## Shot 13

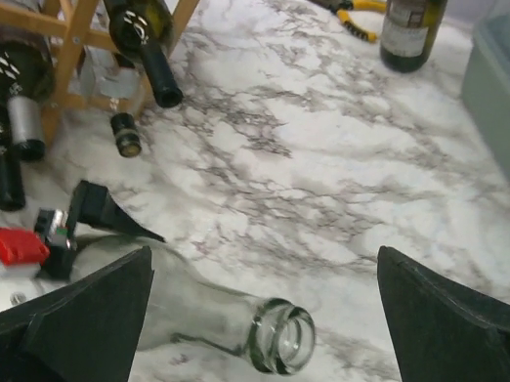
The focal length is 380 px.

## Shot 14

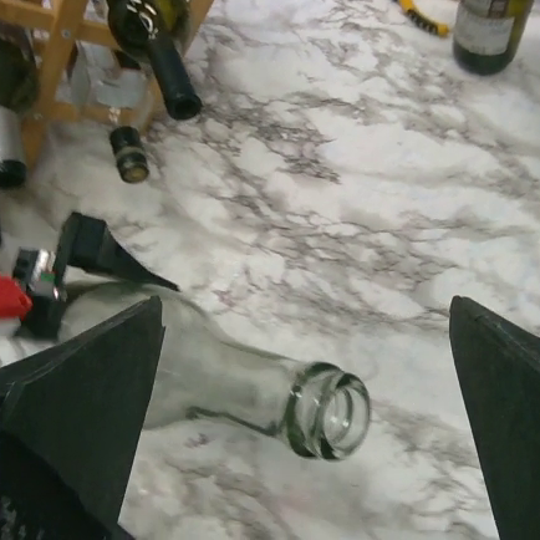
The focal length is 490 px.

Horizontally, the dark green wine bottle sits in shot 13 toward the left.
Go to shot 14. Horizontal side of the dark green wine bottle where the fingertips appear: right
